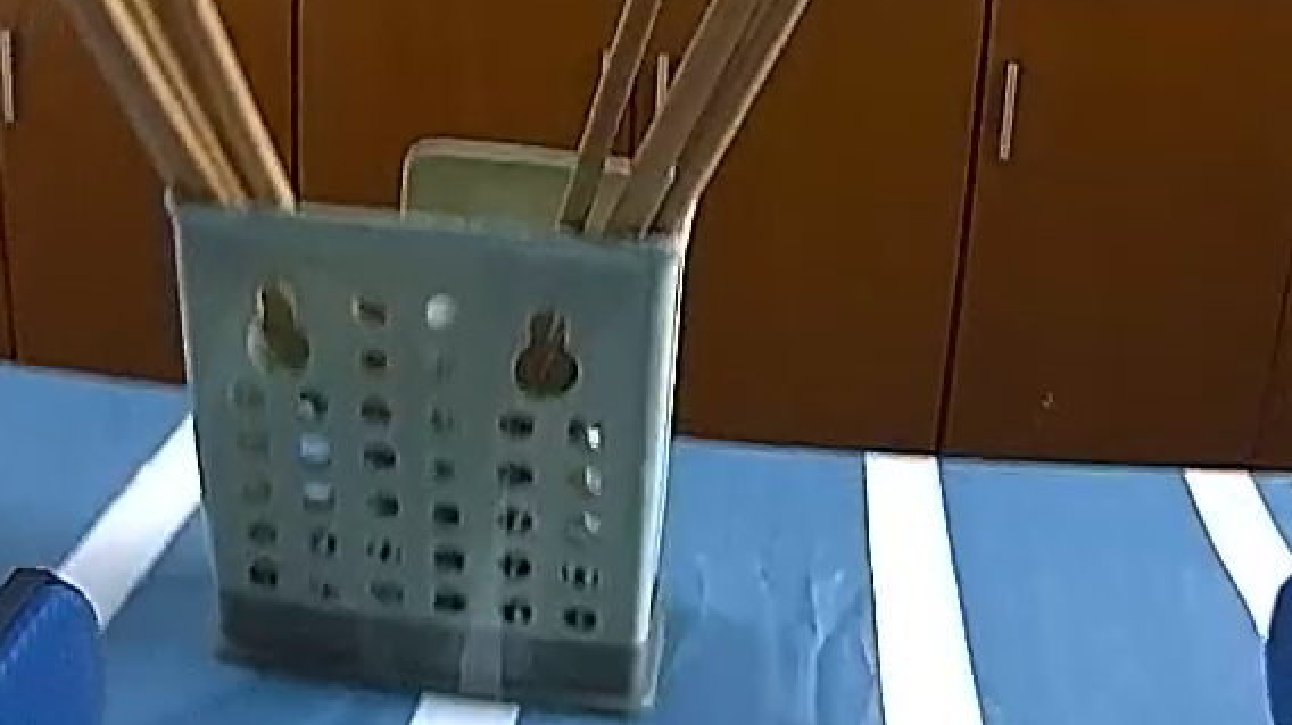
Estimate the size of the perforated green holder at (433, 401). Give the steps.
True size: about 15.6 cm
Opposite edges: (403, 687), (432, 144)
Apparent size = sqrt((432 - 403)^2 + (687 - 144)^2) = 544 px
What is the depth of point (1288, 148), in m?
1.55
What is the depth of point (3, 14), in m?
1.49
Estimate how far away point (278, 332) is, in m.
0.35
